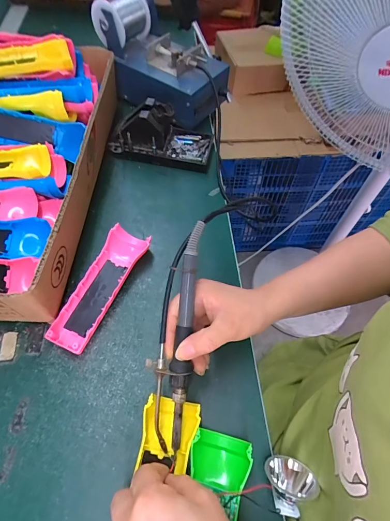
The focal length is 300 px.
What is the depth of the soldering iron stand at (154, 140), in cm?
45.5
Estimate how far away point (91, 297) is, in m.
0.339
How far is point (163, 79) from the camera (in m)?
0.464
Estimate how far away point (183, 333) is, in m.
0.266
